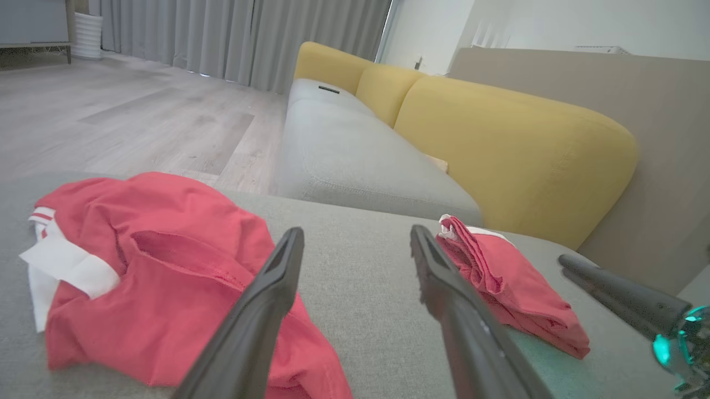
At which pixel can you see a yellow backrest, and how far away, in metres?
[516, 149], 0.782 metres

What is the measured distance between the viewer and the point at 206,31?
9.487 ft

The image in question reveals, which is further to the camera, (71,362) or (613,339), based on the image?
(613,339)

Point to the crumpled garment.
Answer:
(155, 261)

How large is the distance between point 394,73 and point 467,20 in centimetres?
52.6

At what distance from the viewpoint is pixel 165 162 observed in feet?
3.709

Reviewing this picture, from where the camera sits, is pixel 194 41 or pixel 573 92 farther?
pixel 194 41

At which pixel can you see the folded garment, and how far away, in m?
[498, 277], 0.268 m

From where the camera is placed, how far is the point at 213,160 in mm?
1274

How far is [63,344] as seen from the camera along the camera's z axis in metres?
0.143

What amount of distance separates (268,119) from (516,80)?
174.6 cm

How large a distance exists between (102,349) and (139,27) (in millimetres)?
3938

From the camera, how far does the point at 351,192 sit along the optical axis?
0.649 m

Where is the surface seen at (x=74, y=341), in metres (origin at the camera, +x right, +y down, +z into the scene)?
(-0.161, 0.075, 0.146)

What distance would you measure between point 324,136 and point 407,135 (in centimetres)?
73.5

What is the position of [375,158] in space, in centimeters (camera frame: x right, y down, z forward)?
(5.9, -15.3, 77.9)

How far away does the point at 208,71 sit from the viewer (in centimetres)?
309.0

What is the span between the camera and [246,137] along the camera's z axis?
5.547ft

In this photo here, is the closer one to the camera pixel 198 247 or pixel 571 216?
pixel 198 247

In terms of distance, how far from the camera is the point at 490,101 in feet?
3.078
